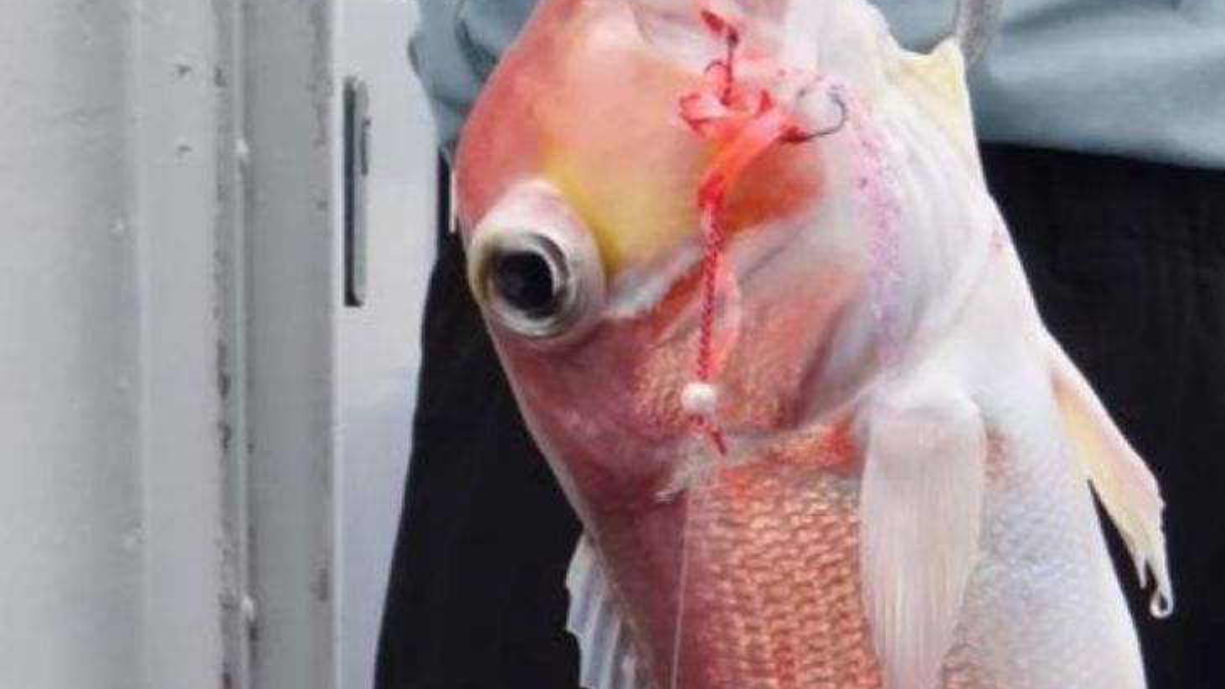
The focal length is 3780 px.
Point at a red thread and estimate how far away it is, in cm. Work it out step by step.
Position in the image: (736, 152)
Endpoints: (718, 452), (736, 14)
Span in pixels = sqrt((736 - 718)^2 + (452 - 14)^2) = 438 px
Real span: about 8.5 cm
Distance = focal length * real span / span in pixels = 3780 * 8.5 / 438 = 73.4 cm
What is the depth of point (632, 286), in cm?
74.6
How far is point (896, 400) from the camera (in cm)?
74.9
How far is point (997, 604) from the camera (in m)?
0.766
